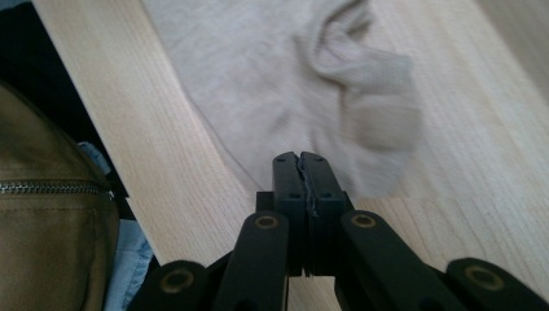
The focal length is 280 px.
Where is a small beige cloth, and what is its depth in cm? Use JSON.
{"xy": [291, 88], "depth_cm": 12.4}
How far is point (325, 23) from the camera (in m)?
0.12
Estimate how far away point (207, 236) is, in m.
0.12
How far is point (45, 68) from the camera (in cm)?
21.5
